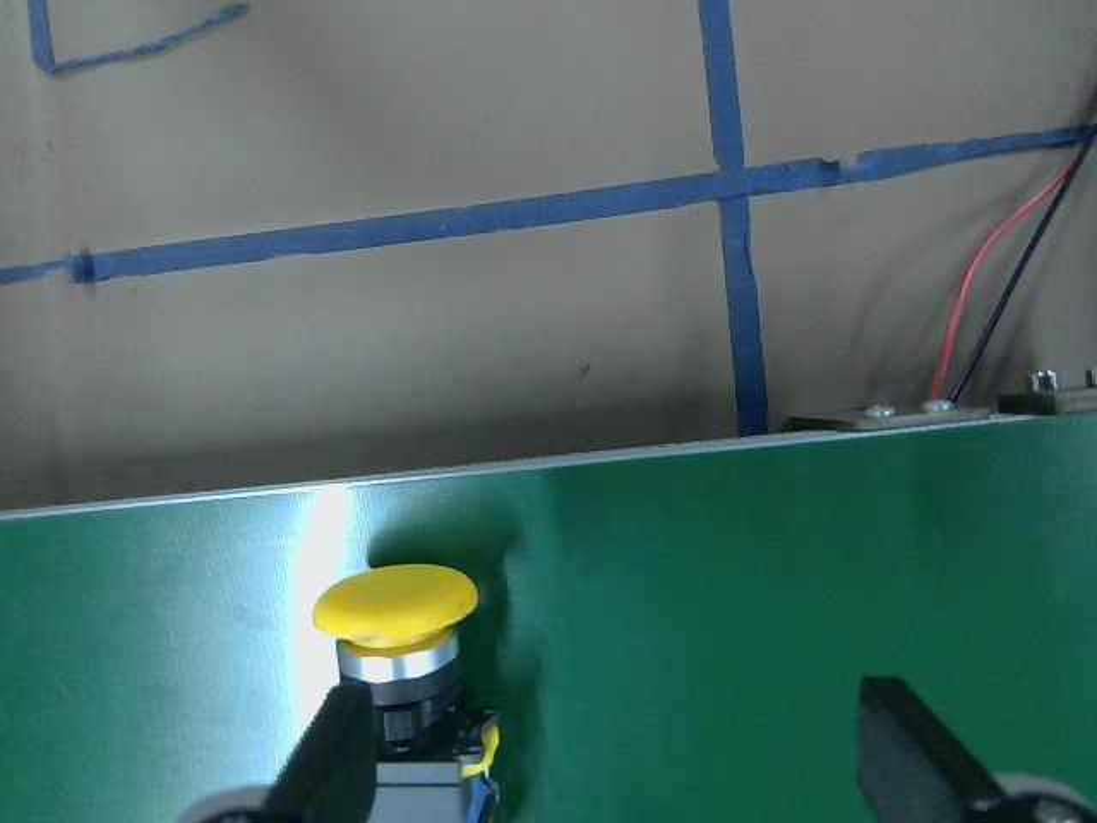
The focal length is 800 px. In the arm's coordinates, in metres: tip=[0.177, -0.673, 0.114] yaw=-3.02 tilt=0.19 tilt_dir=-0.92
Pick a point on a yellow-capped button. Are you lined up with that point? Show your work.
Yellow-capped button: pixel (389, 607)
Going straight down, the gripper lands at: (616, 640)
Offset right in the picture ≈ -0.055 m
Offset up in the picture ≈ 0.013 m
Picture right, in the arm's axes = (cos(yaw), sin(yaw)) = (cos(-3.02), sin(-3.02)) = (-0.993, -0.121)
Picture up, in the arm's axes = (-sin(yaw), cos(yaw)) = (0.121, -0.993)
Move = offset right × picture right + offset up × picture up = -0.055 × (-0.993, -0.121) + 0.013 × (0.121, -0.993) = (0.056, -0.006) m
New position = tip + move = (0.177, -0.673) + (0.056, -0.006) = (0.233, -0.679) m
Length of the move = √(0.056² + (-0.006)²) = 0.056 m
Lined up (within 0.02 m)? 0.056 ≥ 0.02, so no
